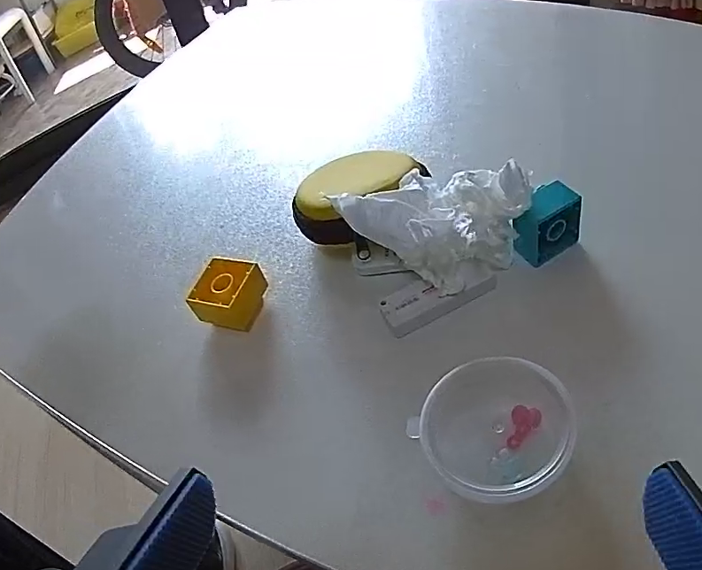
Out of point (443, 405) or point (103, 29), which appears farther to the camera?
point (103, 29)

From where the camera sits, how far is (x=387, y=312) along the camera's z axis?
26.2 centimetres

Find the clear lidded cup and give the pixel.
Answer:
(499,429)

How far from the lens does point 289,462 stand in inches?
9.19

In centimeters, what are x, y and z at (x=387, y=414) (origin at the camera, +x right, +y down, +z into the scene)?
(1.6, 5.7, 23.7)

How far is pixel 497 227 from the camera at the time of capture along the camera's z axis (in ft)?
0.854

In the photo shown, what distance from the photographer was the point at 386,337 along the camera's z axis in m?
0.265

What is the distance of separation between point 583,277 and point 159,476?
234mm

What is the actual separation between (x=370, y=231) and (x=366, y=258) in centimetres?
3.2

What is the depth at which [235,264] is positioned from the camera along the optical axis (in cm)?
29.5

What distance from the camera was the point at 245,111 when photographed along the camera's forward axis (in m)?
0.457

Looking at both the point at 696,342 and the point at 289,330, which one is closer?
the point at 696,342

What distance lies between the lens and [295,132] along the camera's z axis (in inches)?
16.14

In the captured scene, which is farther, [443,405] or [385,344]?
[385,344]

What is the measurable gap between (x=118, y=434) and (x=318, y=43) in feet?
1.376

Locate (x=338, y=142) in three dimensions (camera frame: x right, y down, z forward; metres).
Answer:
(-0.010, -0.103, 0.387)

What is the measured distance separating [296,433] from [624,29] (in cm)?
45.1

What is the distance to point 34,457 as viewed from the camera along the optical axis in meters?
0.857
